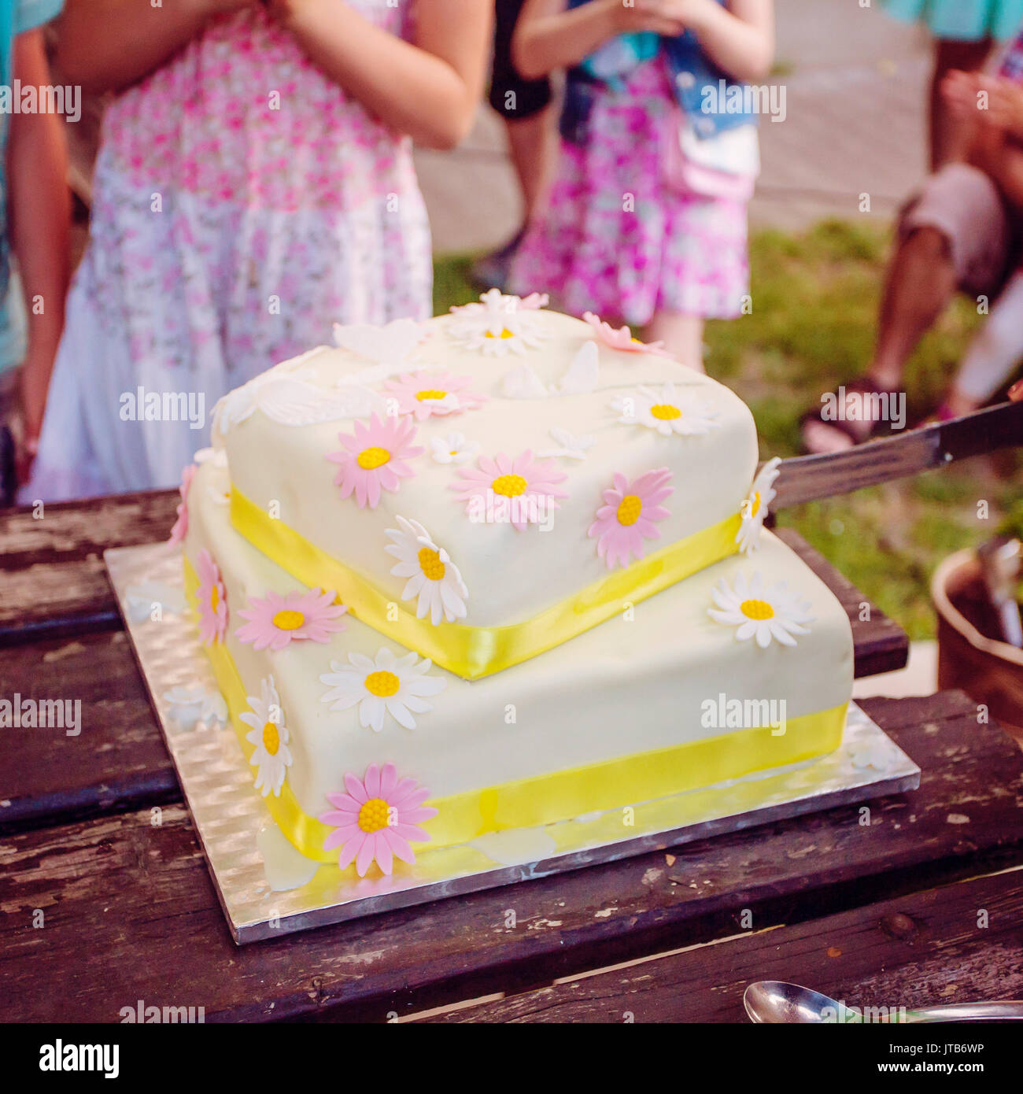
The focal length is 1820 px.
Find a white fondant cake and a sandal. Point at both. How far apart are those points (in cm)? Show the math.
White fondant cake: at (493, 589), depth ≈ 81.2 cm
Sandal: at (838, 412), depth ≈ 205.8 cm
Difference in the image plane ≈ 41.6 cm
Depth difference = 205.8 - 81.2 = 124.6 cm
Total distance = √(difference in the image plane² + depth difference²) = √(41.6² + 124.6²) = 131.4 cm
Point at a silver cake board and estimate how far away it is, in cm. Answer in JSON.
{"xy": [443, 872], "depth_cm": 82.5}
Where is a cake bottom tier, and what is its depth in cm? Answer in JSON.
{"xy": [518, 715], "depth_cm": 83.1}
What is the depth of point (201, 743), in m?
0.900
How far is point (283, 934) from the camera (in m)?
0.796
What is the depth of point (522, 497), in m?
0.815
